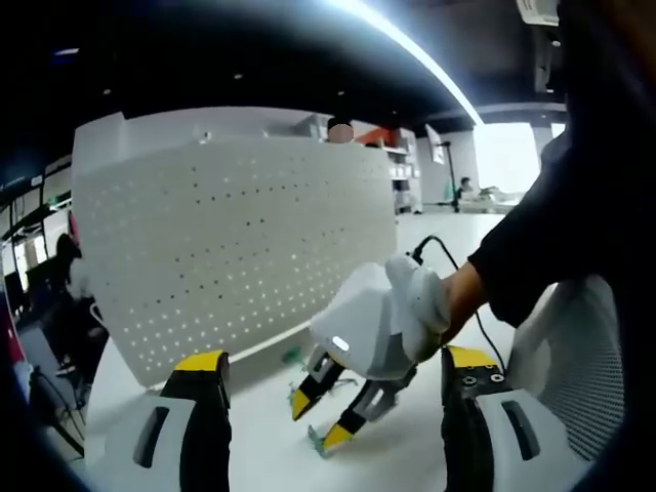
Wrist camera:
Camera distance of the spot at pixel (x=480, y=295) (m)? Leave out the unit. 0.168
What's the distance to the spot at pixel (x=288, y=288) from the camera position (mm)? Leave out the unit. 403
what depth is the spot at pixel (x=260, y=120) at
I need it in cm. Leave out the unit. 248.0
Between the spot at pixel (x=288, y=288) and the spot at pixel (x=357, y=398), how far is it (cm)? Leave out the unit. 27.2
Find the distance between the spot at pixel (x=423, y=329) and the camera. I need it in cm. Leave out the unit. 9.5
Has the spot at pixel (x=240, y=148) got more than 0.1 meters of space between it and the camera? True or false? true
